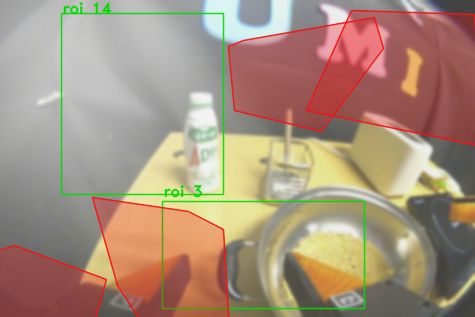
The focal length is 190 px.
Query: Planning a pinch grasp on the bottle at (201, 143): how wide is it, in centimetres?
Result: 5.3
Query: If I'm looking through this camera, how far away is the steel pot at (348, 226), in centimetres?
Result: 27.5
